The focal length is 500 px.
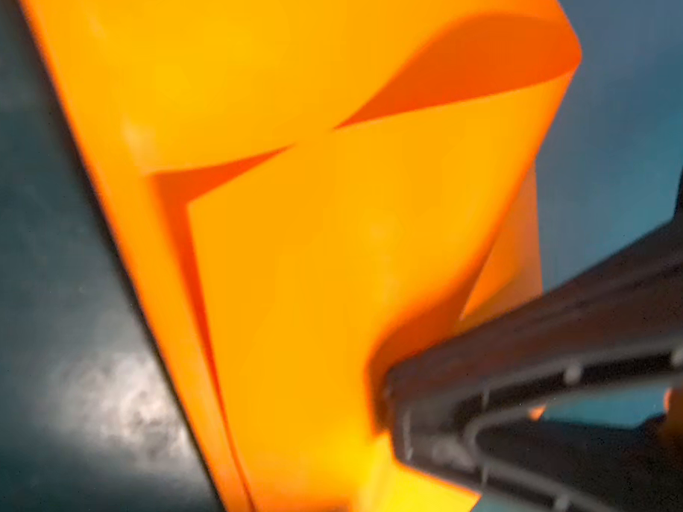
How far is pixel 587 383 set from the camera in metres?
0.080

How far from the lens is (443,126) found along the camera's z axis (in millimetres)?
89

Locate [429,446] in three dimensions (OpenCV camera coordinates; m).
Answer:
(0.016, 0.032, 0.090)

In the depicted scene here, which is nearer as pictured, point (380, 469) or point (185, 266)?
point (185, 266)

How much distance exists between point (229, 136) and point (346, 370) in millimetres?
41

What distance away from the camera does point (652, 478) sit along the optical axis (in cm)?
8.9

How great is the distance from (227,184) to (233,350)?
0.021m

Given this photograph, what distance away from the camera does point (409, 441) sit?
0.296ft

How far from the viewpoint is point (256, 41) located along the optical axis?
0.063 m

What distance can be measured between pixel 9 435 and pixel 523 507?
81mm

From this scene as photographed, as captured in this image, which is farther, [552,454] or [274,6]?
[552,454]

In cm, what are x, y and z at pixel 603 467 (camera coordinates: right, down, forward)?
(4.8, 3.6, 8.9)

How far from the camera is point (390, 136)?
81 millimetres

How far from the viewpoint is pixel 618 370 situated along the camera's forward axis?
0.078m

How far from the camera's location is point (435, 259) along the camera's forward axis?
0.314ft

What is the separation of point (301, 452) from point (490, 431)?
34 mm

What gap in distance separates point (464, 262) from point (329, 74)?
4.9 centimetres

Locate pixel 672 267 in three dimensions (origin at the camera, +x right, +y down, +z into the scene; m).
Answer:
(0.054, 0.002, 0.079)

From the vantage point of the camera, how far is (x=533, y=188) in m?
0.121

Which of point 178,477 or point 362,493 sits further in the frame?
point 362,493

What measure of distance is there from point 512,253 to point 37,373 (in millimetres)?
98
